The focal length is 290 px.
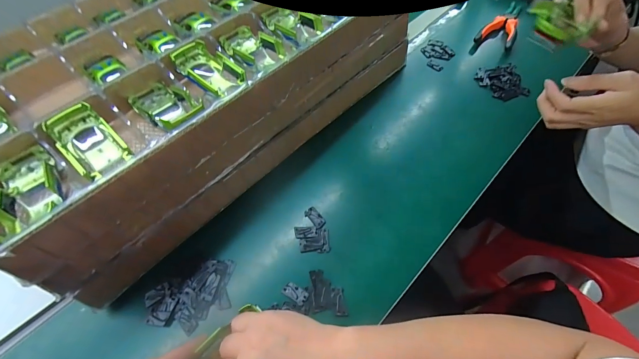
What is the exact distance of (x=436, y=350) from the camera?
0.833 feet

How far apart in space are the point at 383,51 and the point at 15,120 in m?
0.55

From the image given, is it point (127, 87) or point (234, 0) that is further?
point (234, 0)

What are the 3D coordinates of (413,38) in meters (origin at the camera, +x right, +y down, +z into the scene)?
(0.203, -0.305, 0.634)

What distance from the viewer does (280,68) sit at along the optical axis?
14.70 inches

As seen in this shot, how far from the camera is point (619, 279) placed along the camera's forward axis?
0.65m

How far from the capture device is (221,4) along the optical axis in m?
0.51

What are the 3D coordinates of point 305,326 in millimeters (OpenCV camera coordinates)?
(-13, 137, 276)

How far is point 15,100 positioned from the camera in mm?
389

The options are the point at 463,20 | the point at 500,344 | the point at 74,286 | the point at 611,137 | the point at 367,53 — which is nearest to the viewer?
the point at 500,344

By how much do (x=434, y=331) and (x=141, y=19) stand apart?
0.61 meters

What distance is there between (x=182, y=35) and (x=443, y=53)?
496 millimetres

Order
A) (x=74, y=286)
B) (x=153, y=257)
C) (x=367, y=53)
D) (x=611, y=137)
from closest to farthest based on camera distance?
(x=74, y=286) → (x=153, y=257) → (x=367, y=53) → (x=611, y=137)

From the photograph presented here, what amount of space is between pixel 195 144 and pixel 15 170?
0.690 ft

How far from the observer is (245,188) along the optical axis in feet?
1.45

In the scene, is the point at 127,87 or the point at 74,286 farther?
the point at 127,87

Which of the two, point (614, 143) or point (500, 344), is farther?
point (614, 143)

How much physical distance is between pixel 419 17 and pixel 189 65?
21.29 inches

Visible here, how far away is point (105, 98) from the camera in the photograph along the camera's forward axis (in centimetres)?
36.0

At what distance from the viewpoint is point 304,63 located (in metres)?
0.40

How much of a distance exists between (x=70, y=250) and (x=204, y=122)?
18.1cm

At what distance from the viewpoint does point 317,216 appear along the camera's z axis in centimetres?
42.9

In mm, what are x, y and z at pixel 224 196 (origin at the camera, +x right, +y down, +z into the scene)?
(-135, 24, 418)
